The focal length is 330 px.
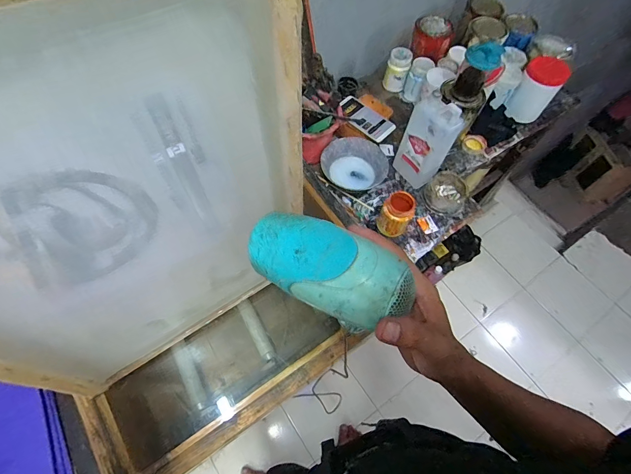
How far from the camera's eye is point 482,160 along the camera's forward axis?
35.49 inches

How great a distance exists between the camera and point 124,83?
7.73 inches

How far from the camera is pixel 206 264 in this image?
0.39m

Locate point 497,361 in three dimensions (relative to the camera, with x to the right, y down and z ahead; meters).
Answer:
(0.783, 0.538, 1.431)

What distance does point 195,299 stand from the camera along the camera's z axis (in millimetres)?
430

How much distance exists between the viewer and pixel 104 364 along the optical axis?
1.352ft

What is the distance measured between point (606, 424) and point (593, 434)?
141.3 centimetres

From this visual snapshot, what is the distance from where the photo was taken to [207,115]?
245 millimetres

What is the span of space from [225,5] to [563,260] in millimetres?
1924

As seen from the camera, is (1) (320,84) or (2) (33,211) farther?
(1) (320,84)

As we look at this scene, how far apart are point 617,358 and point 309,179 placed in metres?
1.63

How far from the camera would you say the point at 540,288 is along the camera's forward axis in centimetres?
154.7

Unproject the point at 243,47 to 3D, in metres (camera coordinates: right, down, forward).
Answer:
(-0.048, -0.125, 0.224)

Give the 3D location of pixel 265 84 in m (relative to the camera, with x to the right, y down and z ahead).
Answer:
(-0.038, -0.116, 0.258)

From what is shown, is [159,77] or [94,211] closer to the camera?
[159,77]

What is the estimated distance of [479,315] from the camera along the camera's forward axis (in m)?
1.51

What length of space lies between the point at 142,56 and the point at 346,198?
649 millimetres

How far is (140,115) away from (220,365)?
490 mm

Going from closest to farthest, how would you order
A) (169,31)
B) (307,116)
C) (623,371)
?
1. (169,31)
2. (307,116)
3. (623,371)

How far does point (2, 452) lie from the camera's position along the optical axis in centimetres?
52.1

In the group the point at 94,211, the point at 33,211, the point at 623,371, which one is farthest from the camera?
the point at 623,371

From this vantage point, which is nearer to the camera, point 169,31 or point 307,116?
point 169,31

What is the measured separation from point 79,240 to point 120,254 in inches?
1.60
